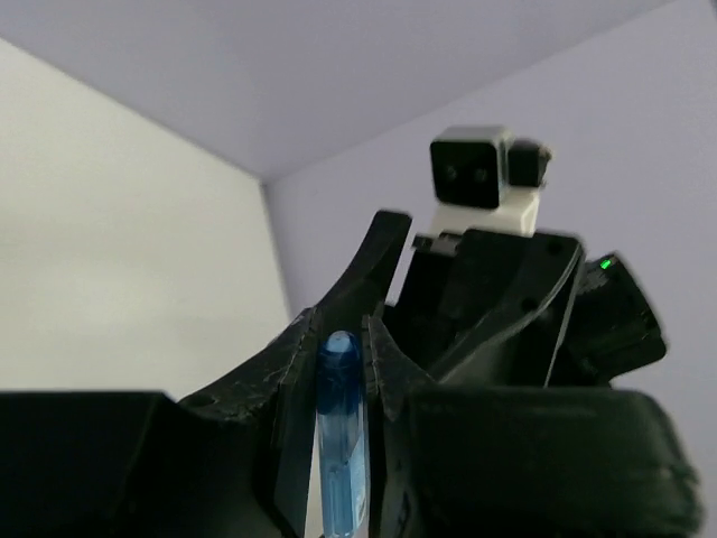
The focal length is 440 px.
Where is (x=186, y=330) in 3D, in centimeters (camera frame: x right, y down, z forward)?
(-23.9, 7.9, 60.9)

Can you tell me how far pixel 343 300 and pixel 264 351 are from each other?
10.8cm

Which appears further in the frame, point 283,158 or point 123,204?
point 283,158

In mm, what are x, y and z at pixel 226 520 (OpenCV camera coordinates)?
(-17, 31, 55)

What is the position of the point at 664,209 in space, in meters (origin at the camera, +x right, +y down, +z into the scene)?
(0.488, -0.102, 0.694)

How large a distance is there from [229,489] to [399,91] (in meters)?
0.835

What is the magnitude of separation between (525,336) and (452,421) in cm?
17.9

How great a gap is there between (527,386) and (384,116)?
0.762 meters

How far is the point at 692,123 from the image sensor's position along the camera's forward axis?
0.688m

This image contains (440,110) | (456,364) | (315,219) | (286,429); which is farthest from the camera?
(315,219)

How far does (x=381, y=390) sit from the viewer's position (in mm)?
82

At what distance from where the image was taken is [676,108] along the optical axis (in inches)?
27.53

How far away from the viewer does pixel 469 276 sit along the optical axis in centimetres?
21.9

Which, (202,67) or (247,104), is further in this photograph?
(247,104)

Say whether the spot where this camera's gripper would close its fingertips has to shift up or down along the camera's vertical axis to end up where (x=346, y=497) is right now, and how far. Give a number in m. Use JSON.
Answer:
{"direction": "down", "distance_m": 0.060}

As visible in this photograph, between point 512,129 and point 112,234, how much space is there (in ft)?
2.237

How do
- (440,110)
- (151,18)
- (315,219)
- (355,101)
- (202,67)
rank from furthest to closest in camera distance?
(315,219) → (440,110) → (355,101) → (202,67) → (151,18)

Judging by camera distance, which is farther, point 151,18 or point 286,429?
point 151,18

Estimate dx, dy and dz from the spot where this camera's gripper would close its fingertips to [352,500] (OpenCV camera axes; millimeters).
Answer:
(4, 62, 1)

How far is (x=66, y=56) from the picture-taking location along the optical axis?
1.784 feet

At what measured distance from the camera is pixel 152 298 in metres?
0.573

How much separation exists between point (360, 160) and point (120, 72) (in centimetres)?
46.6

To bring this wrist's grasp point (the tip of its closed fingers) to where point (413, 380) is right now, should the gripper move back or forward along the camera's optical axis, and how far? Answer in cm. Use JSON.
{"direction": "back", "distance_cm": 6.2}

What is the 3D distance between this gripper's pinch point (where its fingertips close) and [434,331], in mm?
85

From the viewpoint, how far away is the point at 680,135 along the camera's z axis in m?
0.694

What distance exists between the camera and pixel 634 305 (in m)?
0.249

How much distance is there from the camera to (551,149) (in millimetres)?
776
